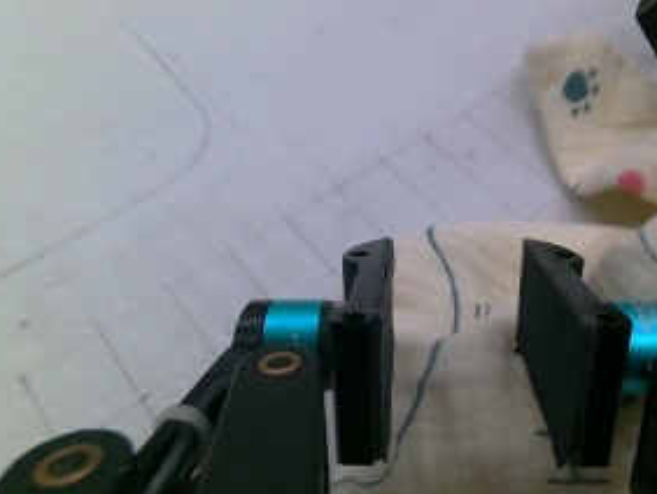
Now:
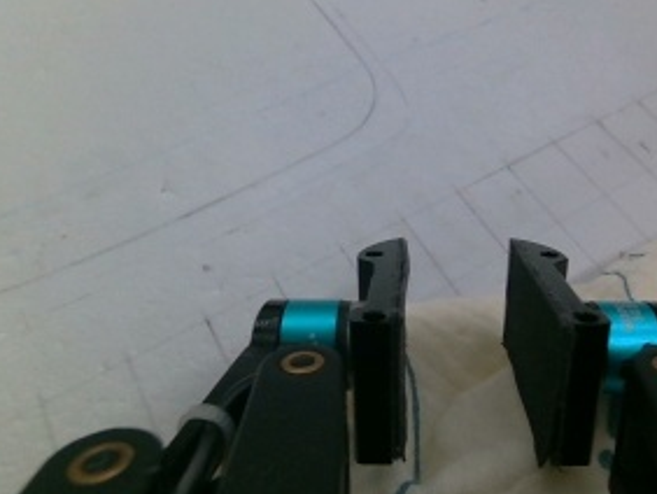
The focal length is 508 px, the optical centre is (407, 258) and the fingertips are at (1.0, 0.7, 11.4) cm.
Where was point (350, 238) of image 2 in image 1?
[177, 277]
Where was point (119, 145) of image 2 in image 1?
out of view
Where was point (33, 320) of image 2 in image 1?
out of view
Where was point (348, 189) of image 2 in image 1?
[177, 228]
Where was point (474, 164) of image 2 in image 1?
[303, 190]
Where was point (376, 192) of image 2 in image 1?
[204, 227]
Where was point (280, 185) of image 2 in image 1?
[107, 231]
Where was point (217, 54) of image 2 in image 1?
[44, 108]
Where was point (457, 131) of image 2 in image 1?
[288, 159]
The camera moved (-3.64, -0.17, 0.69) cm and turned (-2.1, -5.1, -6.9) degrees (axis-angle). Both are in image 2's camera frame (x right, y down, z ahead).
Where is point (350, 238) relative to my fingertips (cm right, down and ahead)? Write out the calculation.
Same point in image 1: (177, 277)
Lens distortion: small
Corrected for the turn = (177, 277) rotated by (2.1, 5.1, 6.9) degrees = (230, 234)
Shift in x = 230 − 350 = -120 px
Pixels from centre = 230 − 407 = -177 px
Depth = (focal length × move right − pixels from centre × move ahead) ÷ shift = (508 × (-3.64) − (-177) × 0.69) ÷ (-120) = (-1849.12 − (-122.13)) ÷ (-120) = -1726.99 ÷ (-120) = 14.4 cm
Right of the camera = (x − centre x) × depth ÷ focal length = (350 − 407) × 14.4 ÷ 508 = -1.6 cm
Down from the camera = (y − centre y) × depth ÷ focal length = (238 − 258) × 14.4 ÷ 508 = -0.6 cm
From the fingertips = (right, down, depth) − fingertips = (-1.6, -0.6, 14.4) − (1.0, 0.7, 11.4) = (-2.6, -1.3, 3.0) cm
Between the fingers? no
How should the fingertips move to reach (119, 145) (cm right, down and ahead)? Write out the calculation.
Same point in image 1: out of view, so can't triangulate
Depth ≈ 15.1 cm
Right of the camera = (x − centre x) × depth ÷ focal length = (119 − 407) × 15.1 ÷ 508 = -8.6 cm
Down from the camera = (y − centre y) × depth ÷ focal length = (145 − 258) × 15.1 ÷ 508 = -3.4 cm
From the fingertips = (right, down, depth) − fingertips = (-8.6, -3.4, 15.1) − (1.0, 0.7, 11.4) = (-9.6, -4.1, 3.7) cm
Between the fingers? no
